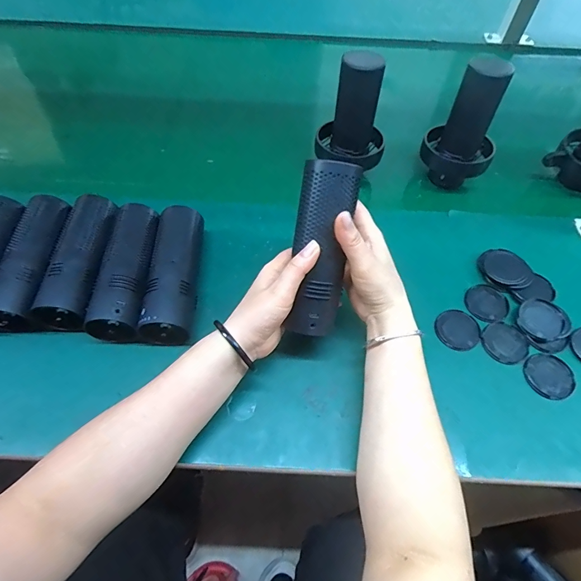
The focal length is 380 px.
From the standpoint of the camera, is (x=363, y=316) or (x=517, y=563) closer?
(x=363, y=316)

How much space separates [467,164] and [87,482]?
1.893 feet

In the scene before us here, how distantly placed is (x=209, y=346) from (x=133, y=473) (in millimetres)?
118

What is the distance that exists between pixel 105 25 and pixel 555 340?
1.07 meters

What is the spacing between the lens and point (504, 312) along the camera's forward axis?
45.2cm

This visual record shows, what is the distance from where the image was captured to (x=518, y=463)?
1.223ft

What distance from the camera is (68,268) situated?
0.42 metres

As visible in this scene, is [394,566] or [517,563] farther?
[517,563]

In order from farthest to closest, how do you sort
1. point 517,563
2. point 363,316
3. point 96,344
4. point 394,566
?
point 517,563 > point 96,344 > point 363,316 > point 394,566

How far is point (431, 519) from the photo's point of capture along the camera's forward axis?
0.992ft

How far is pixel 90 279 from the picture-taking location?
41.6 centimetres

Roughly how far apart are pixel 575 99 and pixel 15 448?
4.480 ft

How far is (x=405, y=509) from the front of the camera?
0.31 meters

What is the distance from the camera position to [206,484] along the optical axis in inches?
37.97

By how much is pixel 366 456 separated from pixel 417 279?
22.2 cm

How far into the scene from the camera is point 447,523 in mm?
302

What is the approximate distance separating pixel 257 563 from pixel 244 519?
9.9 centimetres

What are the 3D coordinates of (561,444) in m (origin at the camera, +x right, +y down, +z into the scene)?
(0.269, 0.153, 0.379)

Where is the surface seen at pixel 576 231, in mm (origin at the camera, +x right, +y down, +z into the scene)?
(393, -81, 524)

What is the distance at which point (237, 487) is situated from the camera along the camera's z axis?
3.186ft

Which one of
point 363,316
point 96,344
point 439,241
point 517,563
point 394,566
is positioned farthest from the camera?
point 517,563

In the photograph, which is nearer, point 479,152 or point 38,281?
point 38,281

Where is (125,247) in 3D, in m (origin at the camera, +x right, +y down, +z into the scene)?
(-0.192, -0.050, 0.446)
